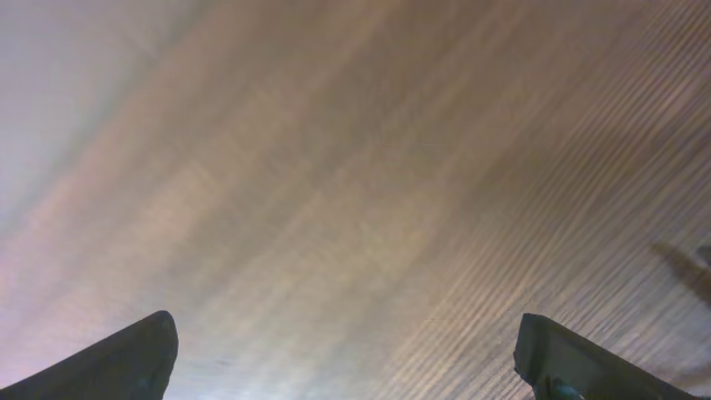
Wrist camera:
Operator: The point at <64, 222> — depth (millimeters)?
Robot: roughly 314 mm
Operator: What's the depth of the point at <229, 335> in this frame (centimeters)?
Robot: roughly 22.3 cm
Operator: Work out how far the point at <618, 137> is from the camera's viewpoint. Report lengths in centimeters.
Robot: roughly 18.1 cm
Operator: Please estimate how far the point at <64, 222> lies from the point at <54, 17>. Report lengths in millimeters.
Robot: roughly 180 mm
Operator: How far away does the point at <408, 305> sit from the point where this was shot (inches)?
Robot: roughly 7.5 in
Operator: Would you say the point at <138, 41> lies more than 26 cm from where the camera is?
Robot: yes
